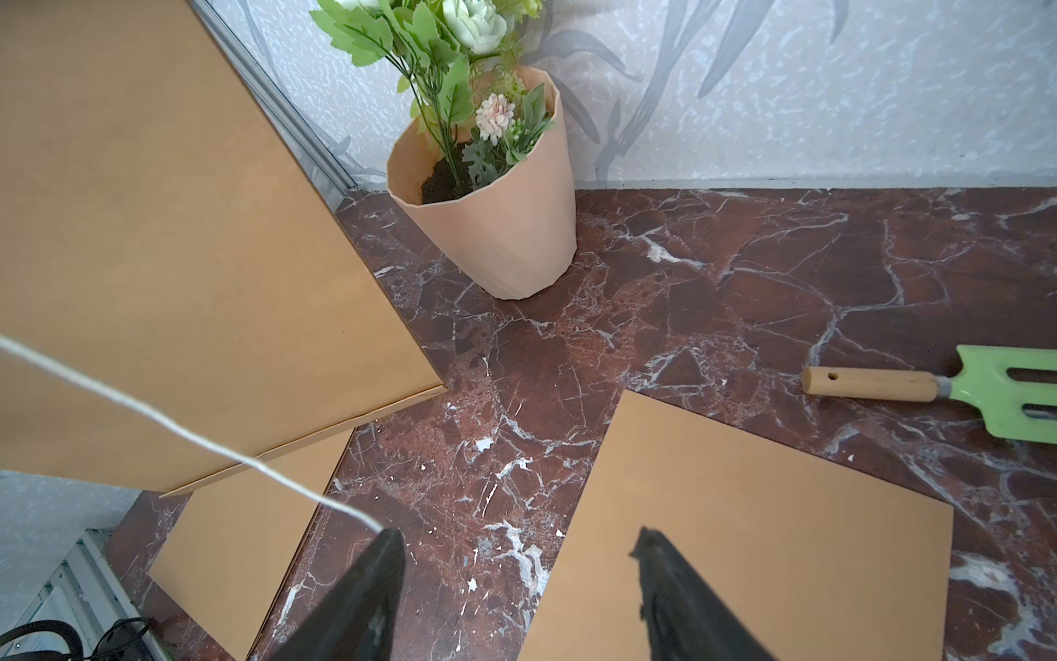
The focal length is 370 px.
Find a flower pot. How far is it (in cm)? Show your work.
Position in the image: (504, 230)
Edge pixels: (425, 232), (568, 158)
Size in the image = √((568 − 425)² + (232 − 158)²) = 161 px
Real size ≈ 16.4 cm
Distance = focal length × real size / size in the image = 370 × 16.4 / 161 = 37.7 cm
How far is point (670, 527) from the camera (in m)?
0.32
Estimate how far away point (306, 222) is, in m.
0.15
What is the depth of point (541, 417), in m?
0.41
